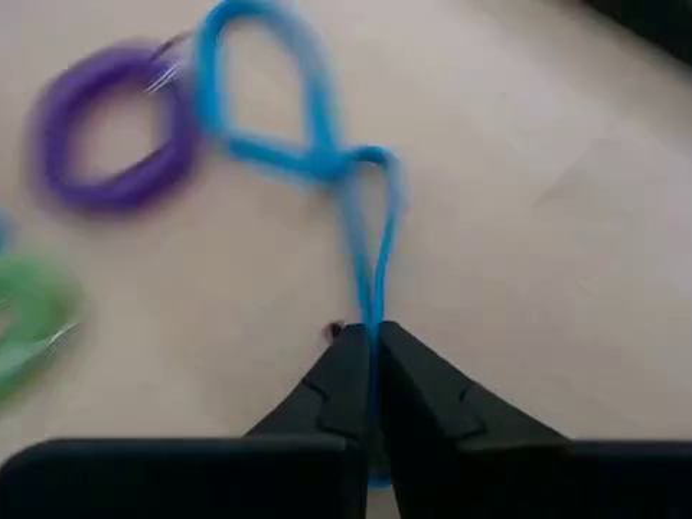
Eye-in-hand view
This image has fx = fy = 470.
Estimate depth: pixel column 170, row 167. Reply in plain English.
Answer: Pixel column 170, row 167 sits about 12.2 cm away.
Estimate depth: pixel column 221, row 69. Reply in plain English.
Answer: Pixel column 221, row 69 sits about 13.8 cm away.
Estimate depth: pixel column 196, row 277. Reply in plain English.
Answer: Pixel column 196, row 277 sits about 11.6 cm away.
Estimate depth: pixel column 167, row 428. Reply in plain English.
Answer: Pixel column 167, row 428 sits about 10.4 cm away.
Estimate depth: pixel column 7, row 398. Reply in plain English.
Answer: Pixel column 7, row 398 sits about 10.4 cm away.
